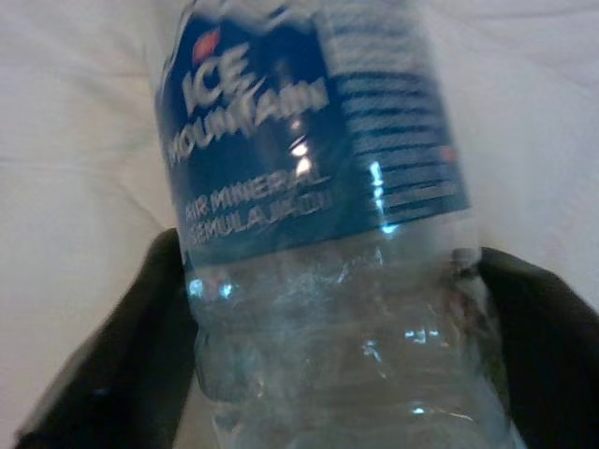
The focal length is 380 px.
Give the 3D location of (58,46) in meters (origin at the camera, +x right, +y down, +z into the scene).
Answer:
(-0.071, -0.052, 0.111)

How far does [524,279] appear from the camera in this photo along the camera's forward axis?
2.78 inches

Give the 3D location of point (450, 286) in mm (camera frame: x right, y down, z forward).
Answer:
(29, 12, 73)

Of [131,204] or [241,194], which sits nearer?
[241,194]

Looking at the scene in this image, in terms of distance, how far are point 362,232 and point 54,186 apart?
0.291 feet

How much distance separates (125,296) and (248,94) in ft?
0.13

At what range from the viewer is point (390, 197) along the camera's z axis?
6.6 cm

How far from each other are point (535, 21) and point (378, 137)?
0.09 metres

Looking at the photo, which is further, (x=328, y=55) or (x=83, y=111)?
(x=83, y=111)

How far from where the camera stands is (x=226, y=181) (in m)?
0.07

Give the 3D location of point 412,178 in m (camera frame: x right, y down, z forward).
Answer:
(0.019, -0.008, 0.067)

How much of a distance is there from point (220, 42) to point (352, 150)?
30mm

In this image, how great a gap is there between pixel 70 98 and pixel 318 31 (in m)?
0.08

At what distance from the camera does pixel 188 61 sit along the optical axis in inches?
2.68

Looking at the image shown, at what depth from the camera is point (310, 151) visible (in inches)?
2.47

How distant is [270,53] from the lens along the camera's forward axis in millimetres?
64

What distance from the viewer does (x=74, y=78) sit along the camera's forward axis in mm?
110

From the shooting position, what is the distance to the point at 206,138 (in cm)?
6.7

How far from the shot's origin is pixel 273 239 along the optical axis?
0.220 ft

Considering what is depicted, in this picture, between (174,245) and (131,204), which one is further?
(131,204)
